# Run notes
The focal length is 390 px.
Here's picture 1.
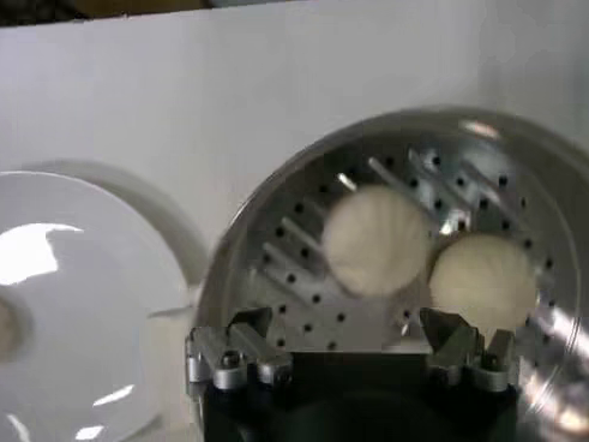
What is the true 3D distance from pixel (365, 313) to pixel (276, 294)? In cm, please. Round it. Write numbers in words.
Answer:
Seven centimetres
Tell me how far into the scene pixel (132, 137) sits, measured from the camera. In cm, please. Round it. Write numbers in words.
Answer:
Forty-three centimetres
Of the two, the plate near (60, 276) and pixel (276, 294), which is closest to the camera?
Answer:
Pixel (276, 294)
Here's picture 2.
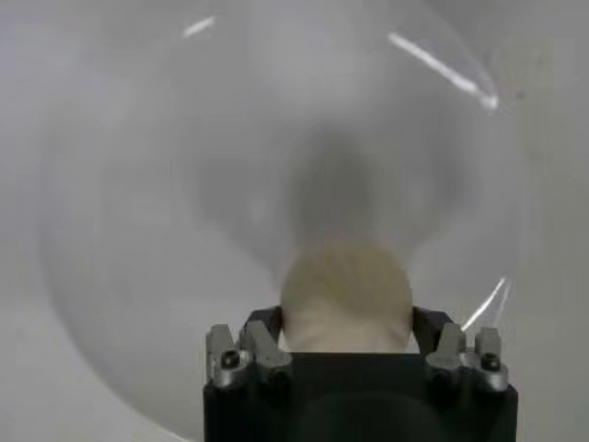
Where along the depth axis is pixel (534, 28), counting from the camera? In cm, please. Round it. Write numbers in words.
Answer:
Twenty-eight centimetres
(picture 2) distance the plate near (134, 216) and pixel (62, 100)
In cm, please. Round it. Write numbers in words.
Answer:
Nine centimetres
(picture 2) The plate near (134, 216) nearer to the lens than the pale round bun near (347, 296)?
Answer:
No
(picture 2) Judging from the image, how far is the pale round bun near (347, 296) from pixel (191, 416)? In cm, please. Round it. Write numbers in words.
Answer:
Thirteen centimetres
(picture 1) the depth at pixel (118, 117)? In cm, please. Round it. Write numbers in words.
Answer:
Forty-three centimetres
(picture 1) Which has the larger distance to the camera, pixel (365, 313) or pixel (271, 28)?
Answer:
Pixel (271, 28)
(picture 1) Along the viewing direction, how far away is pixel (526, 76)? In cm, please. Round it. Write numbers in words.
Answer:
Forty-one centimetres
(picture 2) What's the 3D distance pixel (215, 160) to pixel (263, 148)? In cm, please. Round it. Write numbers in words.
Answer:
Three centimetres
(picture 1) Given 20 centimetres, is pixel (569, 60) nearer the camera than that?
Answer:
No
